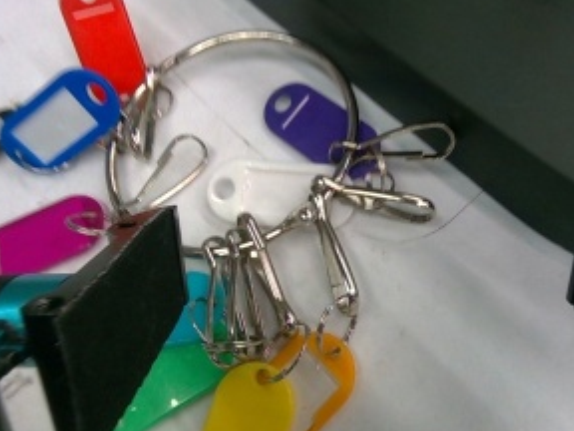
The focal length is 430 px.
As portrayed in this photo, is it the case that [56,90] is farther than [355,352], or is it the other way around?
[56,90]

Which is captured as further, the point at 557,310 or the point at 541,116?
the point at 541,116

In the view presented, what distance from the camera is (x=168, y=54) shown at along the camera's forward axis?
7.16 inches

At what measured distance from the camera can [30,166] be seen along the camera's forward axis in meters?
0.160

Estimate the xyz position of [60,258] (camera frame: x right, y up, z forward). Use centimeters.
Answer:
(-7.2, -1.4, 14.6)

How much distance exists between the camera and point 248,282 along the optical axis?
0.130 m

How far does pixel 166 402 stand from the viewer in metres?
0.122

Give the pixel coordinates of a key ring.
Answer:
(248, 88)

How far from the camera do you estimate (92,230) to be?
0.486ft

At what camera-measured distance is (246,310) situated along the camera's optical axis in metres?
0.128

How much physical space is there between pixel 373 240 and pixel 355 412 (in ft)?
0.164

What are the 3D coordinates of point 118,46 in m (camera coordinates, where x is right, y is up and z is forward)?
(-0.060, 0.061, 0.161)

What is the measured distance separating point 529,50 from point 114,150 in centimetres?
15.9

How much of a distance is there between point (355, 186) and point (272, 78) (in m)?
0.061

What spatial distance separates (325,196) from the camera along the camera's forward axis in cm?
13.7

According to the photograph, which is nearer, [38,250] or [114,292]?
[114,292]

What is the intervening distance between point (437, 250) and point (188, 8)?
0.148 metres

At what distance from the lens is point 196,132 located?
16.3cm
